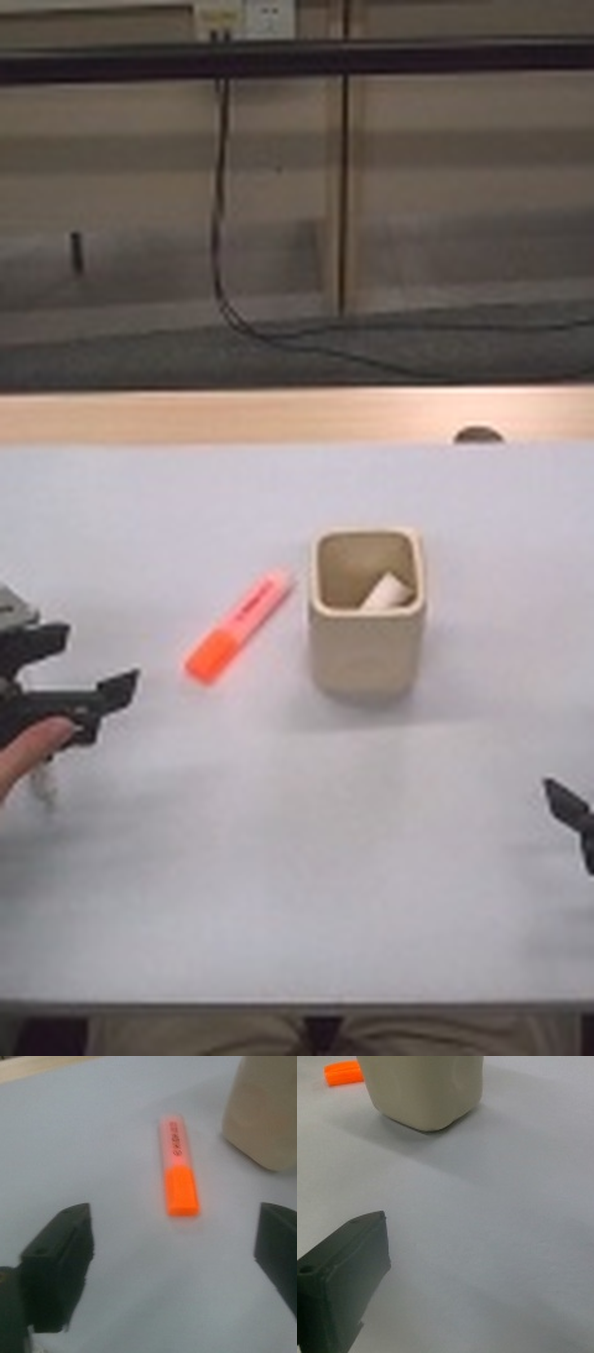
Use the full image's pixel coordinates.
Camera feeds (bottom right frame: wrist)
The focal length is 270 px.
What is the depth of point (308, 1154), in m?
0.209
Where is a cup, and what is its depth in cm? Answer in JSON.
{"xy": [422, 1086], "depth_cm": 19.2}
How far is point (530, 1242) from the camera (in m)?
0.157
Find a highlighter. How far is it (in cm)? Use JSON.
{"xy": [344, 1072], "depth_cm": 28.1}
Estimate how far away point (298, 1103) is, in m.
0.260
